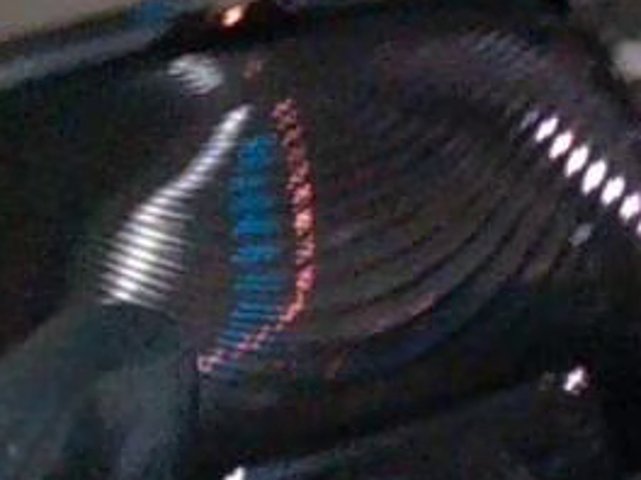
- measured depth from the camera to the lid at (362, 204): 569 mm
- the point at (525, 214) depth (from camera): 567 mm
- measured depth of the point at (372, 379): 540 mm
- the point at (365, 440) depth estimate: 546 mm
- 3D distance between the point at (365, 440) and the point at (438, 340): 68 mm
